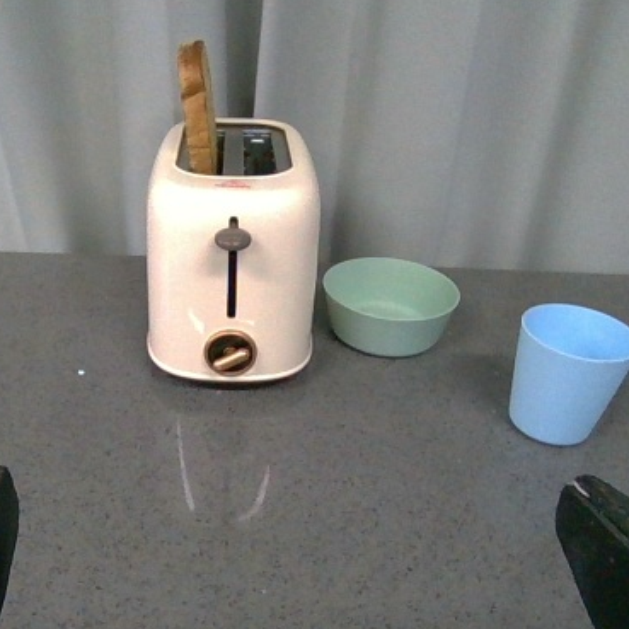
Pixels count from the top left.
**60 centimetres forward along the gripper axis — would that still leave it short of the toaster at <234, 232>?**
no

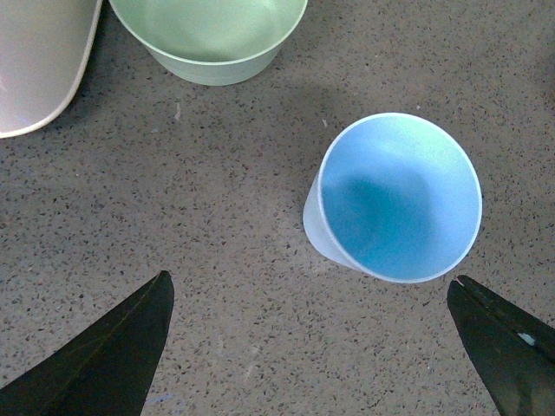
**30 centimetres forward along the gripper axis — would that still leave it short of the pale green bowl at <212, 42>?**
no

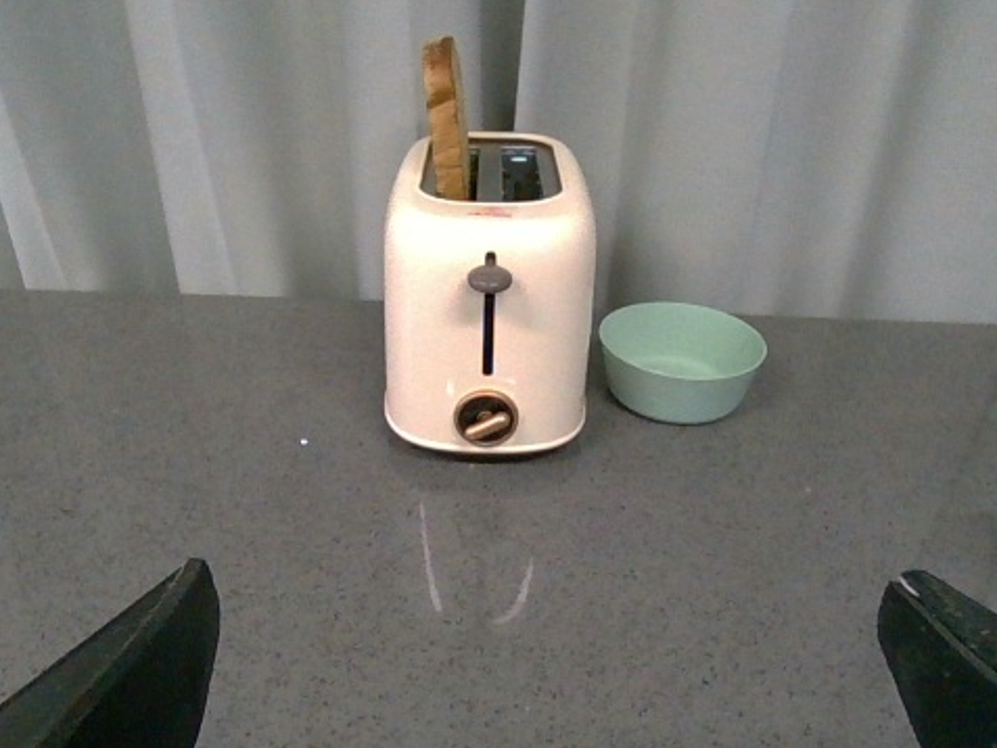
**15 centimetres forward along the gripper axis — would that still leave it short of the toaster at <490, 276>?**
yes

